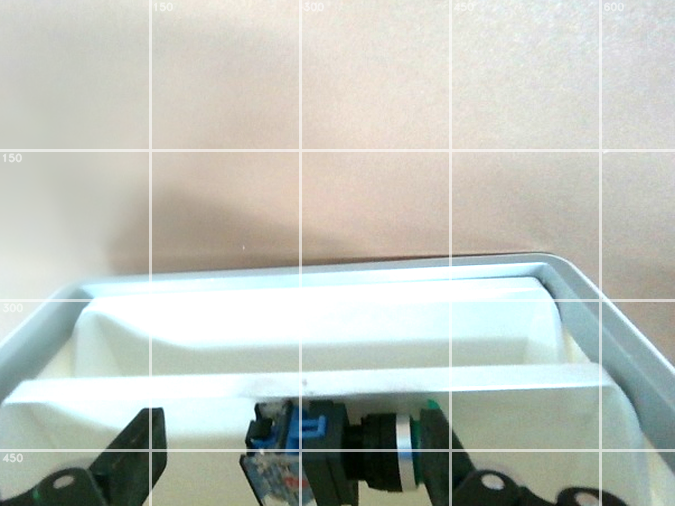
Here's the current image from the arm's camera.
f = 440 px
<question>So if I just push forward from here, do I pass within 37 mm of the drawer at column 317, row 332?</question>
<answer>yes</answer>
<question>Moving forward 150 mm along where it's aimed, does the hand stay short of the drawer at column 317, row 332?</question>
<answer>no</answer>
